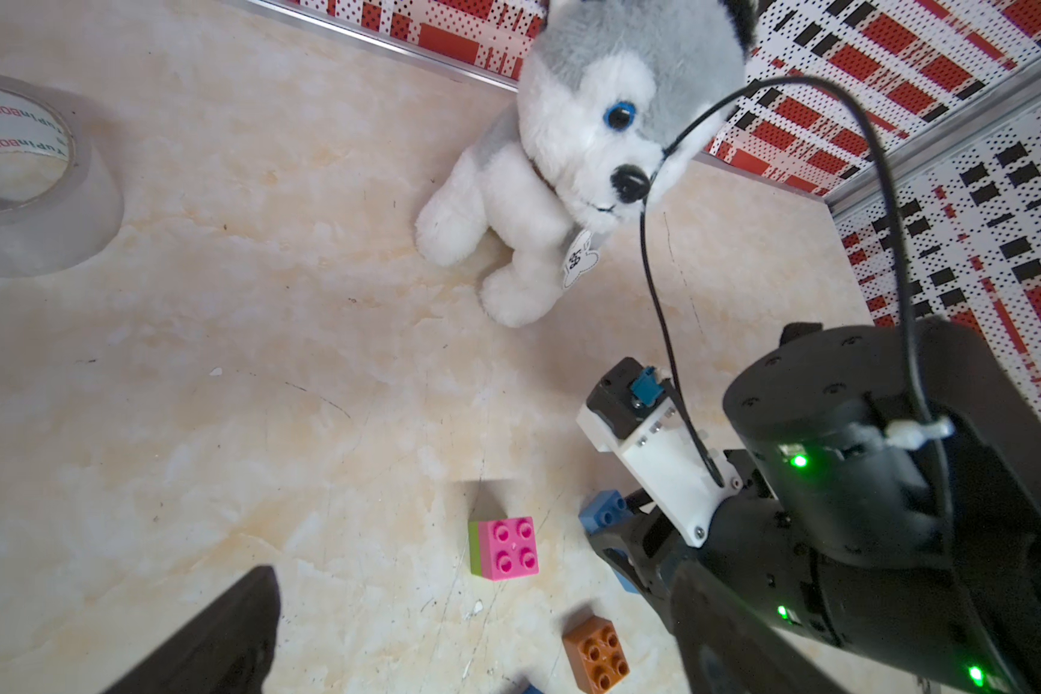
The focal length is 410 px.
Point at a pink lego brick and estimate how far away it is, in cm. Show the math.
Position in the image: (509, 552)
Endpoints: (472, 552), (536, 546)
Span in pixels = √((536 - 472)² + (552 - 546)²) = 64 px
Actual span ≈ 4.2 cm
Distance = focal length × actual span / span in pixels = 410 × 4.2 / 64 = 26.9 cm
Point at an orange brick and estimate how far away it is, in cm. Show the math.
Position in the image: (593, 644)
Endpoints: (571, 666), (621, 648)
Span in pixels = √((621 - 571)² + (666 - 648)²) = 53 px
Actual span ≈ 3.6 cm
Distance = focal length × actual span / span in pixels = 410 × 3.6 / 53 = 27.8 cm
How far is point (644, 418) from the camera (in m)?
0.223
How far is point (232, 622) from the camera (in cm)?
8.0
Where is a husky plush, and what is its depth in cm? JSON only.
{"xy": [629, 66], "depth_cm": 18.7}
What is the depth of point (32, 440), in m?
0.217
